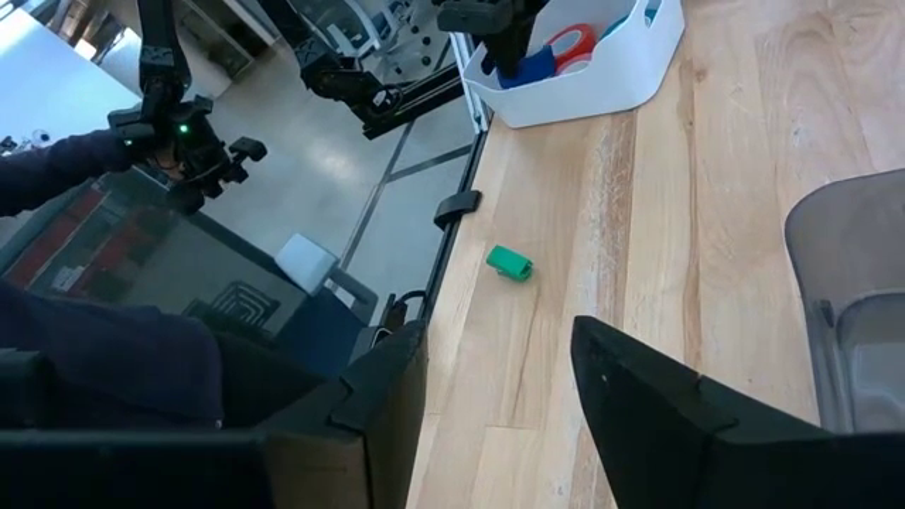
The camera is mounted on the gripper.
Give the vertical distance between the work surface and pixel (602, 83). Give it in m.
approximately 0.035 m
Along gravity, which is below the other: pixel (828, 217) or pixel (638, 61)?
pixel (638, 61)
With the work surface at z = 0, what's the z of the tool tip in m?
approximately 0.195 m
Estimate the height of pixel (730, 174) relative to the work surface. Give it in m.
approximately 0.000 m
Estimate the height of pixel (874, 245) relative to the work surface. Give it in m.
approximately 0.048 m
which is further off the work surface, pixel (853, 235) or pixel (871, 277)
pixel (853, 235)
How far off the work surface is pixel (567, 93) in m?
approximately 0.033 m
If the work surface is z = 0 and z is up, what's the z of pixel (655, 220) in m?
approximately 0.000 m
